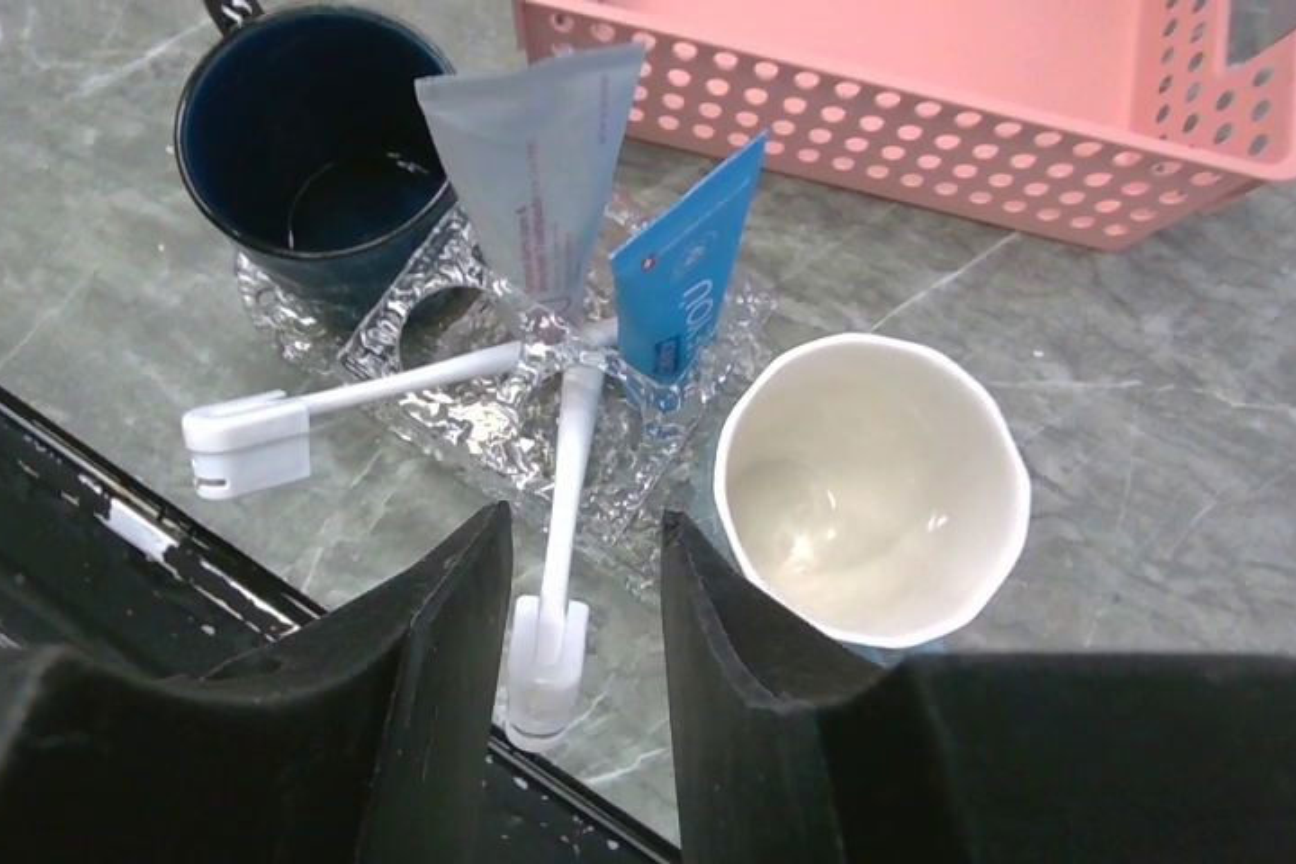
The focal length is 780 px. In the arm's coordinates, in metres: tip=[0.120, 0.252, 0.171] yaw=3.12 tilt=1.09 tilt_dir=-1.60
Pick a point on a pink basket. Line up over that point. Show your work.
Pink basket: at (1055, 117)
Spot straight below the gripper: (593, 565)
Offset right in the image ≈ 0.158 m
Offset up in the image ≈ 0.146 m
Image right, in the arm's axes = (cos(yaw), sin(yaw)) = (cos(3.12), sin(3.12)) = (-1.000, 0.022)
Image up, in the arm's axes = (-sin(yaw), cos(yaw)) = (-0.022, -1.000)
Move = offset right × image right + offset up × image up = 0.158 × (-1.000, 0.022) + 0.146 × (-0.022, -1.000) = (-0.161, -0.143) m
Target = tip + move = (0.120, 0.252) + (-0.161, -0.143) = (-0.041, 0.109) m
Length of the move = √((-0.161)² + (-0.143)²) = 0.215 m
Lined up already (within 0.02 m)? 0.215 ≥ 0.02, so no
